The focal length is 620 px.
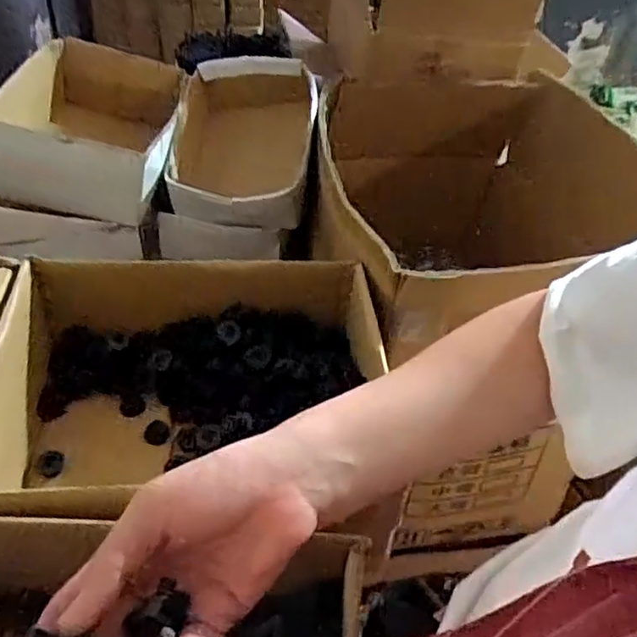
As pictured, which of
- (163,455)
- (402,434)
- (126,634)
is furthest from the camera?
(163,455)

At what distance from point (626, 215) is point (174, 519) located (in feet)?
3.601

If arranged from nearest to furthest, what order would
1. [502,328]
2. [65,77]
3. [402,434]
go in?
[402,434] < [502,328] < [65,77]

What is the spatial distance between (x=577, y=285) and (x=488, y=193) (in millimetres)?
769

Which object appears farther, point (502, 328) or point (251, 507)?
point (502, 328)

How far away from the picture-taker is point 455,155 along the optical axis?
1.002 meters

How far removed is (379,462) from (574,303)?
14.2 cm

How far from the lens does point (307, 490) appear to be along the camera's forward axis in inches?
12.39

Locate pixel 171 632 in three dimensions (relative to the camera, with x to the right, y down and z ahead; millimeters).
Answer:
(-67, 143, 282)

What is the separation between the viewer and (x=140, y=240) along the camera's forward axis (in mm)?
721

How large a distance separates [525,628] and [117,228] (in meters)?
0.624

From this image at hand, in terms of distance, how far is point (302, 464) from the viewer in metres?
0.321

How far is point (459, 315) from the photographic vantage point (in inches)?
22.26

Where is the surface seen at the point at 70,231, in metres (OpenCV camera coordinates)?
(-0.274, -0.096, 0.687)

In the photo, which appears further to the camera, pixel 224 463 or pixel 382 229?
pixel 382 229

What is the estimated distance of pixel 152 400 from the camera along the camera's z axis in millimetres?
595

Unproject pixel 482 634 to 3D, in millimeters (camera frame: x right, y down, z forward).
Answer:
(57, 110, 215)

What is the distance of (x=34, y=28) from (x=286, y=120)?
2.154 m

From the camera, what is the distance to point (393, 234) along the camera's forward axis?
3.773ft

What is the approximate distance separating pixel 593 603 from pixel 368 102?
80.0cm

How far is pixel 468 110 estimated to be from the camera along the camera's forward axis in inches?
35.86

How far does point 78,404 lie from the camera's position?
23.03 inches

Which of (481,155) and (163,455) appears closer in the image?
(163,455)
